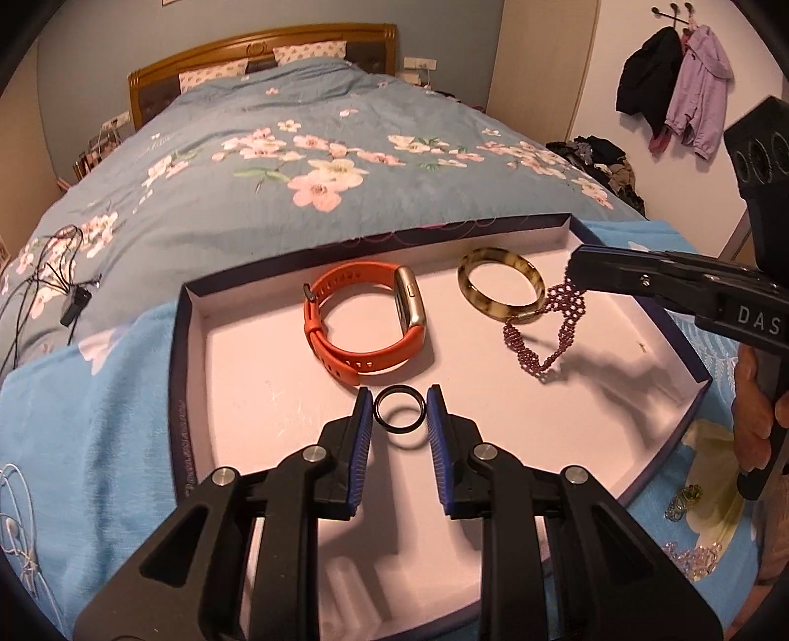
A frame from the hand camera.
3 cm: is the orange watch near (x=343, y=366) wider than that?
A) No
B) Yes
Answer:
B
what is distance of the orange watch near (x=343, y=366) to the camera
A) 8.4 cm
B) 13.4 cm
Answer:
B
